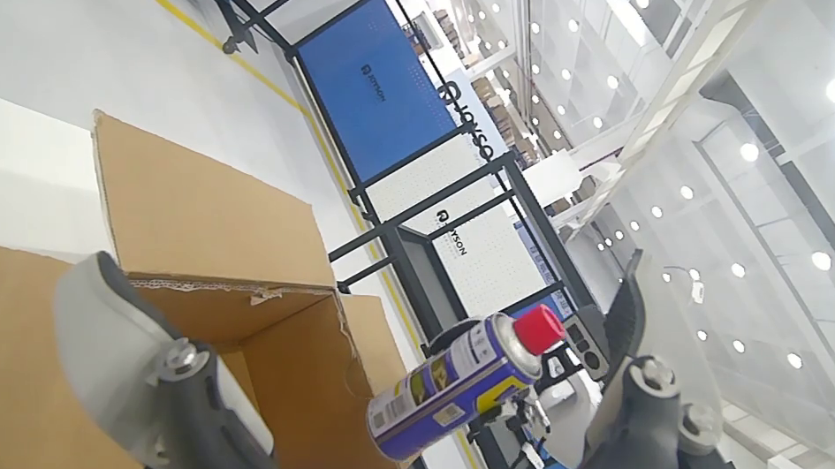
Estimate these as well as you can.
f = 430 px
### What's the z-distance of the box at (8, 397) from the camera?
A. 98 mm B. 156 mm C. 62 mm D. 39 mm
B.

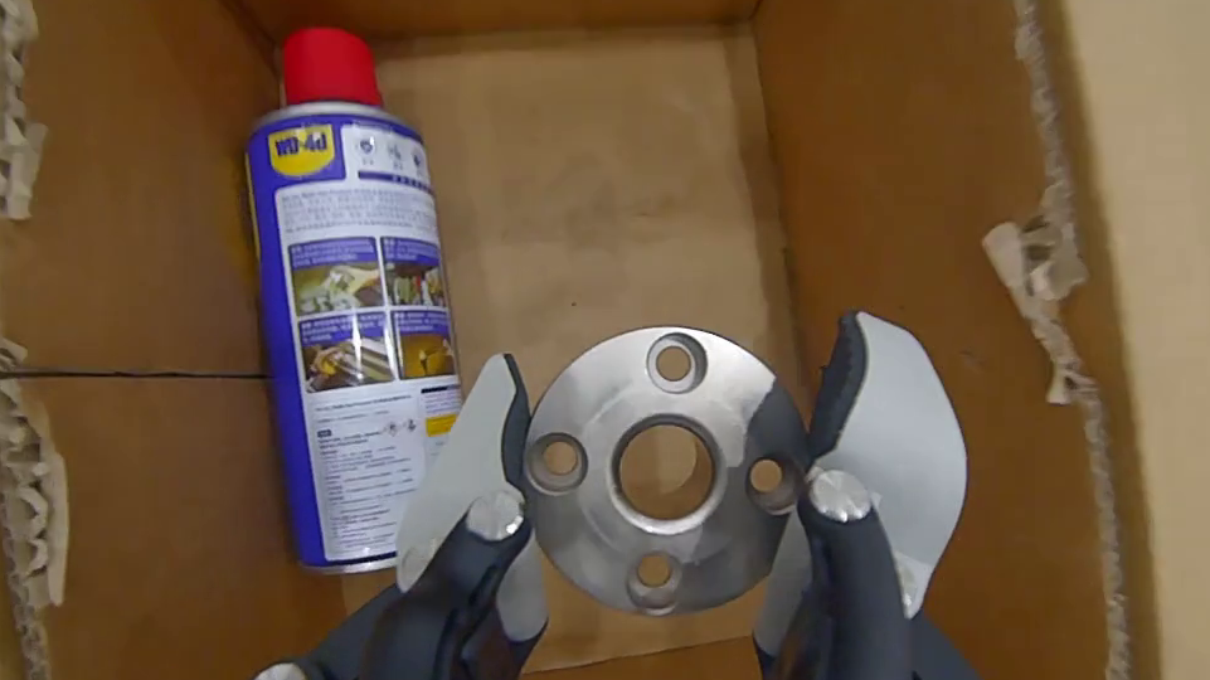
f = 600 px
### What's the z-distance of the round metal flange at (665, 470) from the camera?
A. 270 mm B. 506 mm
A.

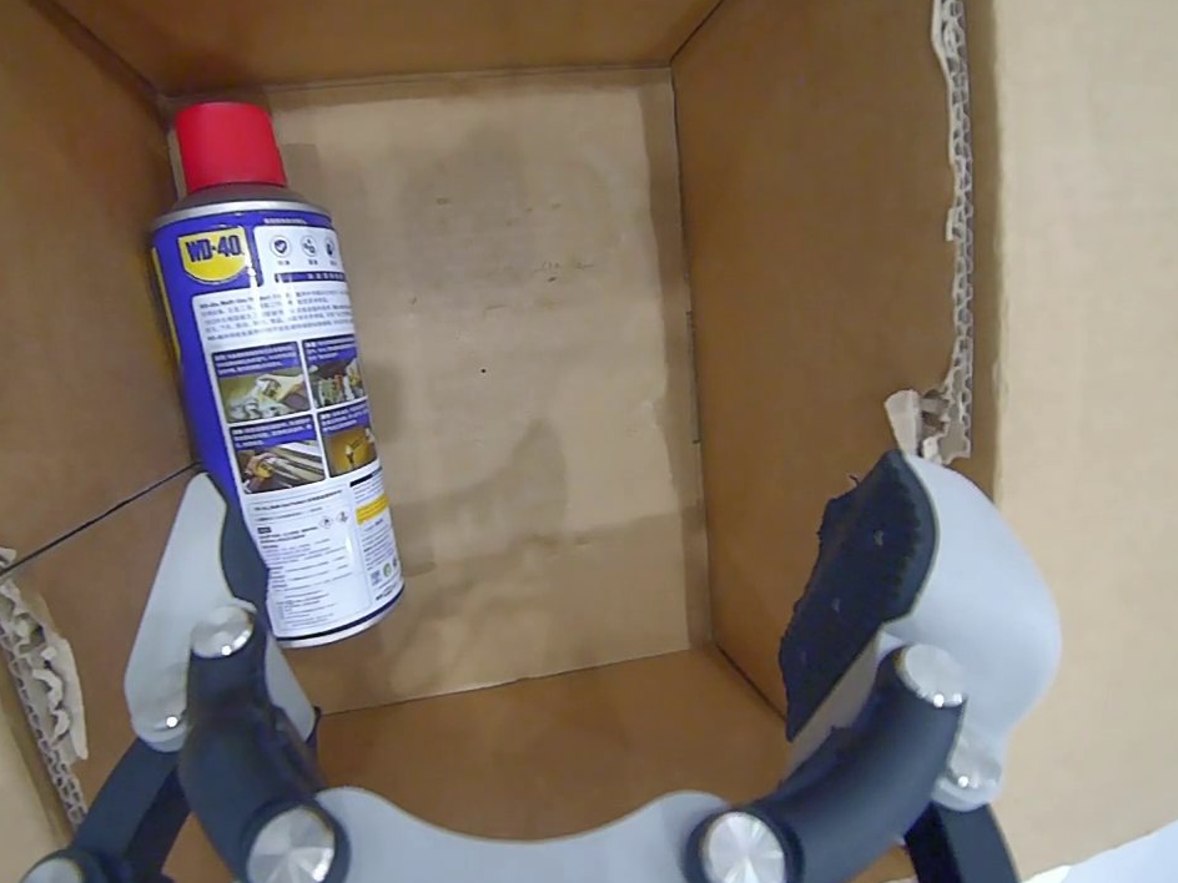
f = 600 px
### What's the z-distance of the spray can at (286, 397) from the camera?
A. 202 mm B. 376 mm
A.

